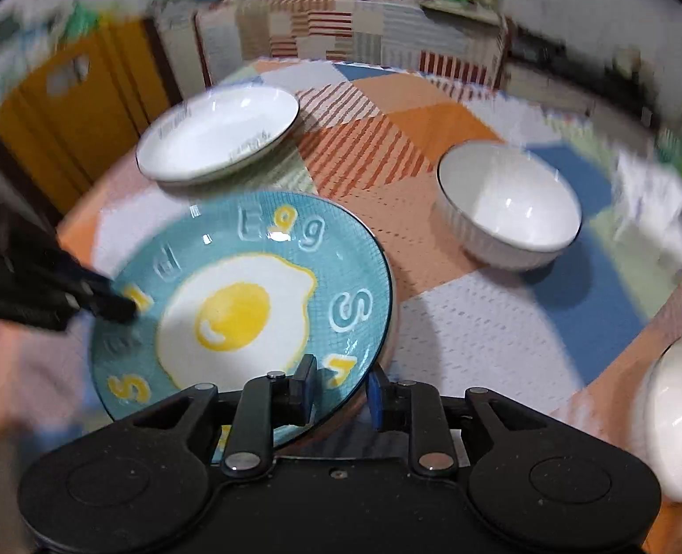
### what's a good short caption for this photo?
robot gripper at a dining table

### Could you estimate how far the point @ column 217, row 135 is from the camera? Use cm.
37.6 cm

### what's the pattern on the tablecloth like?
it's a patchwork of colored patches, some plain and some striped.

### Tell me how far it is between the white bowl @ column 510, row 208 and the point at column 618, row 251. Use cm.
14.8 cm

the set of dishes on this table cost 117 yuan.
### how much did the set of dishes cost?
117 yuan

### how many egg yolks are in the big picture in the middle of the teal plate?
just one

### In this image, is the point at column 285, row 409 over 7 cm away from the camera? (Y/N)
Y

